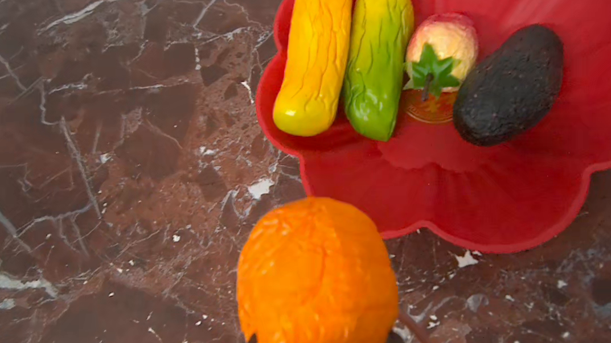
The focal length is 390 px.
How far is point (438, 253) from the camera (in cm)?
24.8
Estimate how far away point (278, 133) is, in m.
0.265
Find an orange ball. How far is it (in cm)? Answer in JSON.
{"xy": [318, 299], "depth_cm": 8.2}
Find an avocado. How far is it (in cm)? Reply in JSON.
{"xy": [509, 85], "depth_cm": 22.5}
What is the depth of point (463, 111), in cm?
23.0
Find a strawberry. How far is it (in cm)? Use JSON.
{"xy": [441, 39], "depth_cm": 25.4}
